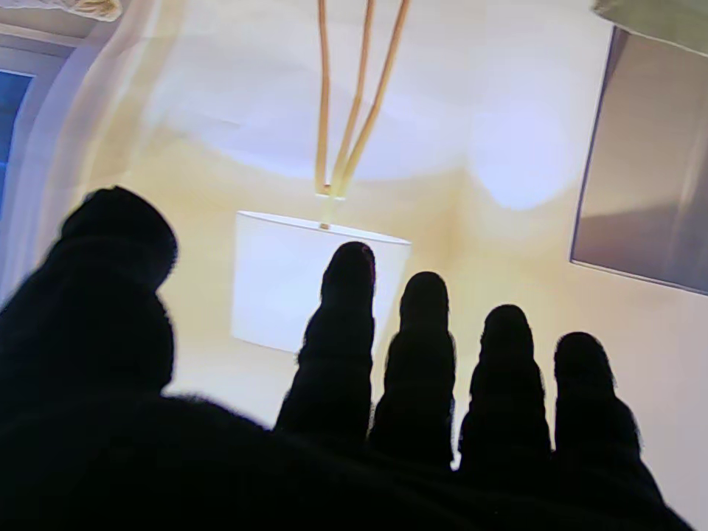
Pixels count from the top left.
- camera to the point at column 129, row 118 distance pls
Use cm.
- 61.2 centimetres
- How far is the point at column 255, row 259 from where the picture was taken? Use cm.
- 58.4 centimetres
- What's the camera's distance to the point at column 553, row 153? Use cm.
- 46.8 centimetres
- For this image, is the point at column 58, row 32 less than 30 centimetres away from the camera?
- no
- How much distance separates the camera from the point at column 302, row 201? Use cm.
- 56.8 centimetres
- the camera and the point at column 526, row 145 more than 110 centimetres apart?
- no
